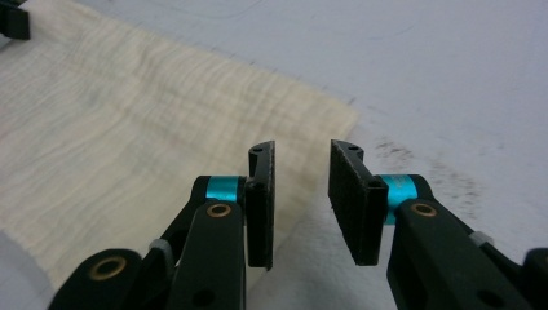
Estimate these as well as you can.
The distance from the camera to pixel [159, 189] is 14.4 cm.
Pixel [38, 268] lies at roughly 12.6 cm from the camera.
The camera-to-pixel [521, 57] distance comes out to 17.3 cm.
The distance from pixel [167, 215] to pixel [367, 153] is 10.4 cm.
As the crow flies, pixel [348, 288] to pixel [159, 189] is 10.1 cm.
